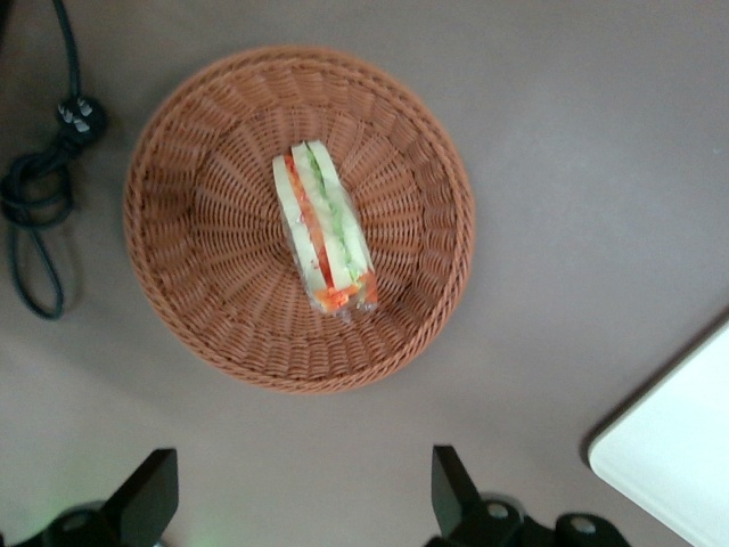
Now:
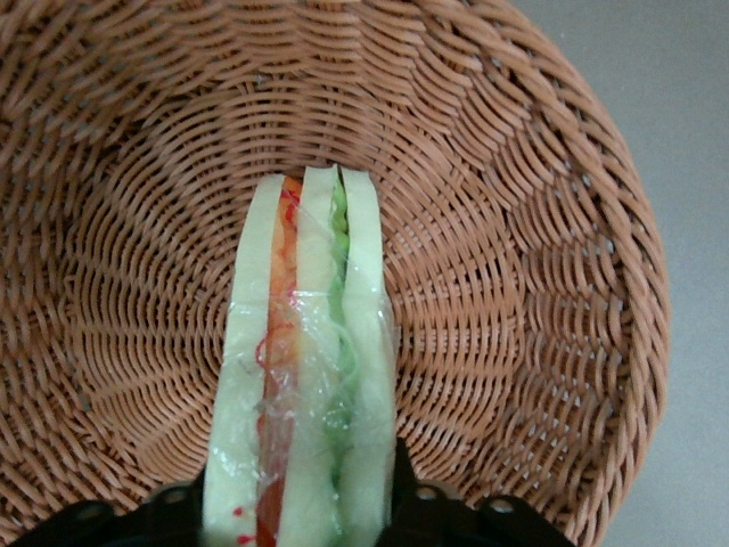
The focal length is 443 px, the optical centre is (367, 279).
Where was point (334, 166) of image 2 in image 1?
[303, 143]
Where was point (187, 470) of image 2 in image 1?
[282, 316]
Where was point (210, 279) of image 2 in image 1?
[264, 216]
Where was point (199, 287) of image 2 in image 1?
[260, 222]
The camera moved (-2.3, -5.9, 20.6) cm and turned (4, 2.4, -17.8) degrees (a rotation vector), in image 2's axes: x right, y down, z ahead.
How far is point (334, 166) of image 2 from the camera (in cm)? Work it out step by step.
Same point in image 1: (303, 143)
Lens distortion: small
With the camera's turn undone = (303, 143) rotated by (-4, -2.4, 17.8) degrees = (325, 160)
Parallax in x = 325 - 334 = -9 px, too small to triangulate
Depth ≈ 18.0 cm
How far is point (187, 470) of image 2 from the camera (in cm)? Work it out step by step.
Same point in image 1: (282, 316)
Lens distortion: small
With the camera's turn undone = (282, 316) rotated by (-4, -2.4, 17.8) degrees = (250, 316)
Parallax in y = 316 - 470 = -154 px
Pixels from centre = 316 - 279 = 37 px
Depth = (focal length * move down - pixels from centre * move ahead) / parallax = (443 * (-5.9) - 37 * 20.6) / (-154) = (-2613.7 - 762.2) / (-154) = -3375.9 / (-154) = 21.9 cm
